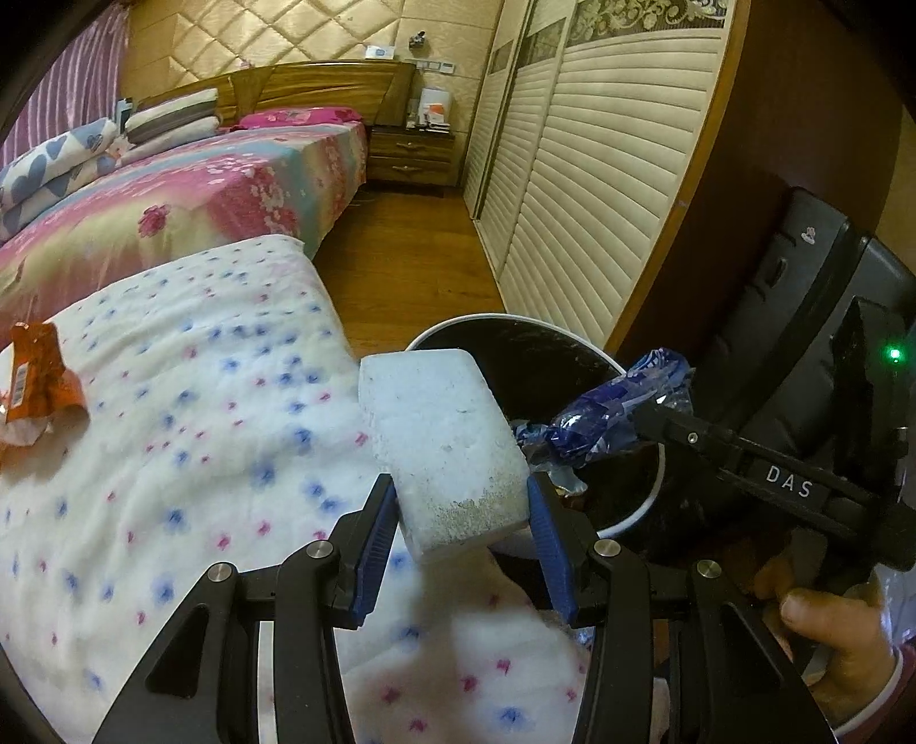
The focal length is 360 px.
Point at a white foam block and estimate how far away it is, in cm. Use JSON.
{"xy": [443, 440], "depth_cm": 11.8}
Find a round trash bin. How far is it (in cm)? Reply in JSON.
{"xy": [536, 368], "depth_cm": 31.6}
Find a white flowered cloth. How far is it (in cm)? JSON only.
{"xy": [221, 443], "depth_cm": 14.3}
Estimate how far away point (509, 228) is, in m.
1.212
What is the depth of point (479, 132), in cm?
175.0
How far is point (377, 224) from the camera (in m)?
1.528
